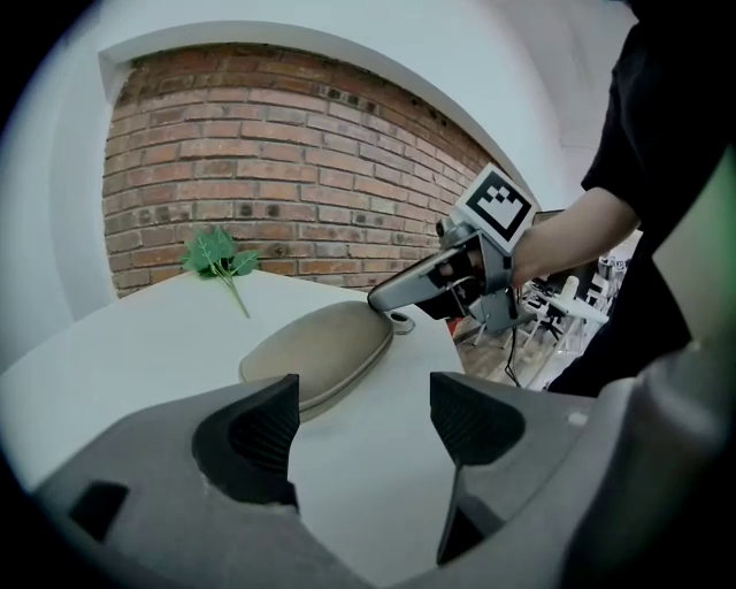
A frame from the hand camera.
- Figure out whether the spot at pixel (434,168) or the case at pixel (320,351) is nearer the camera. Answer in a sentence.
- Looking at the case at pixel (320,351) and the spot at pixel (434,168), what sits nearer the lens is the case at pixel (320,351).
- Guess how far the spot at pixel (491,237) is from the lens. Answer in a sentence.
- From where the picture was taken, the spot at pixel (491,237) is about 4.9 inches away.
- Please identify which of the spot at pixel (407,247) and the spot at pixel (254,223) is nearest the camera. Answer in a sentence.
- Comparing how far the spot at pixel (407,247) and the spot at pixel (254,223) are from the camera, the nearer is the spot at pixel (254,223).
